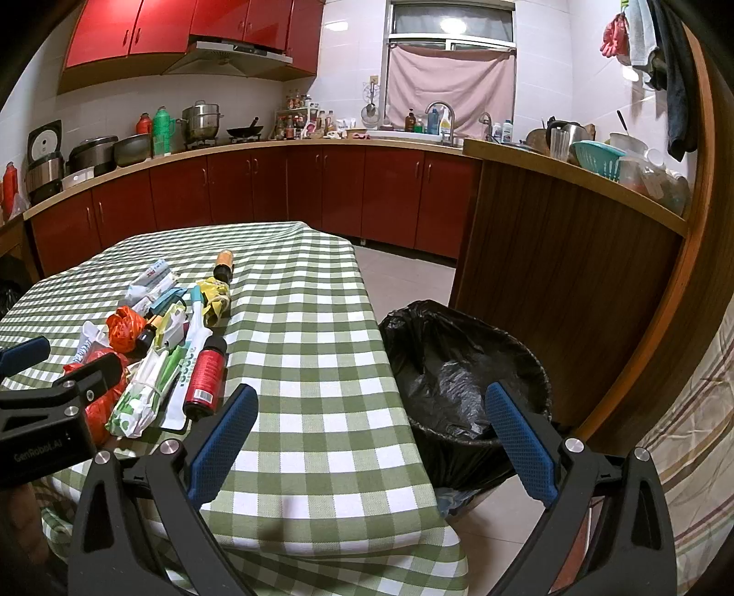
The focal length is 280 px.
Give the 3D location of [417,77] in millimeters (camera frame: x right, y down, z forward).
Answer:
(396, -1790, 1744)

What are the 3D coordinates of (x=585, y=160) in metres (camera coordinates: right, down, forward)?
(0.614, -0.399, 0.545)

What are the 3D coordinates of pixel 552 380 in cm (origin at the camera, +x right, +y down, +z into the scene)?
(51.8, 22.6, 64.1)

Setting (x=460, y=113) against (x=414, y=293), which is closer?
(x=414, y=293)

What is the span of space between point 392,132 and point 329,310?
216.7 cm

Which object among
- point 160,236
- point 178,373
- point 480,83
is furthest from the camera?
point 480,83

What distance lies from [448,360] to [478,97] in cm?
217.6

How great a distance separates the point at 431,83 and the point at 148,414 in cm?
248.6

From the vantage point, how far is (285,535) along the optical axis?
0.323 feet

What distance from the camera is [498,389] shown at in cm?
10.0

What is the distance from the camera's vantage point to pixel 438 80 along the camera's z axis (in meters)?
1.695

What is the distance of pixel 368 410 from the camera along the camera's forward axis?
0.171 meters

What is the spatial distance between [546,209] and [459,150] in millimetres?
1152

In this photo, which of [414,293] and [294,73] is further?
[294,73]

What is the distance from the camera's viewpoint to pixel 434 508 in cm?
11.6

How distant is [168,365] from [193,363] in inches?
0.82

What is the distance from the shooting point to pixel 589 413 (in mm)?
614

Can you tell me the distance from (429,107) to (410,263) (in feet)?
4.174

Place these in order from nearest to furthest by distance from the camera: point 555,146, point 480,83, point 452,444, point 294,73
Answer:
point 452,444
point 555,146
point 480,83
point 294,73

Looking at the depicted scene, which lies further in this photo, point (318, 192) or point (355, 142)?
point (318, 192)

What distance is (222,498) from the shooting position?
0.110 m

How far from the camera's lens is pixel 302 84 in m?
1.984

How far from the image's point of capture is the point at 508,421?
8.6cm
